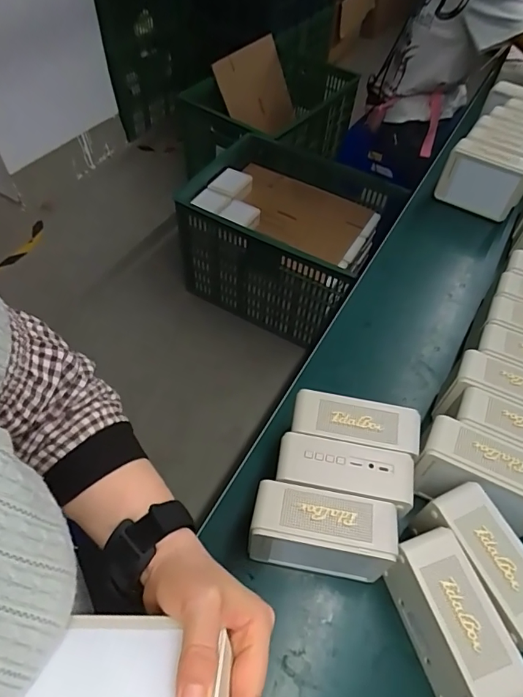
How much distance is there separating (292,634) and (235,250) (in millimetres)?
1180

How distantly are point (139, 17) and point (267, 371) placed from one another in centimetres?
167.8

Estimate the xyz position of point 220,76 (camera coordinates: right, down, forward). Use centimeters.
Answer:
(-17.3, -114.0, 193.1)

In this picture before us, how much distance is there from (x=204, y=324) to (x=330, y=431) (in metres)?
1.404

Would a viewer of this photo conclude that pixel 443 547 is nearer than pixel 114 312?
Yes

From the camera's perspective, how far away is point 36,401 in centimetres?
31.1

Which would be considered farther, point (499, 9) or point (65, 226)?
point (65, 226)

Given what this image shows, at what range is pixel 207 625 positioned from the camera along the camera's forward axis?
0.840ft

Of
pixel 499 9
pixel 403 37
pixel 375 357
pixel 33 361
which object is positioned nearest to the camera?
pixel 33 361

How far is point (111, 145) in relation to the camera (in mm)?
2277

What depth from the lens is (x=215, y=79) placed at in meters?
1.978

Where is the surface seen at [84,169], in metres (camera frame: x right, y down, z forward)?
(-0.843, -0.852, 2.195)

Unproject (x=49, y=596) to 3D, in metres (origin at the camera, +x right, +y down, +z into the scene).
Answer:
(-0.112, 0.132, 0.245)

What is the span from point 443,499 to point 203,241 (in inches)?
49.22

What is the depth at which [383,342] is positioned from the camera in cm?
70.4

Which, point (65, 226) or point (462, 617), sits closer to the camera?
point (462, 617)

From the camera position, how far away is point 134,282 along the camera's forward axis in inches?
78.14

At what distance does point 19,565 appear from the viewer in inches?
9.11

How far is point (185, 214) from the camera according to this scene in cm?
146.0

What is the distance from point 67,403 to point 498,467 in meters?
0.418

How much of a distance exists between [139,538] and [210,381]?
147.8cm

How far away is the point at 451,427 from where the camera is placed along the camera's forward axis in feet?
1.644

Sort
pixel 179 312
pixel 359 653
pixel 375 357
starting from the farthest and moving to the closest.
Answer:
pixel 179 312 > pixel 375 357 > pixel 359 653
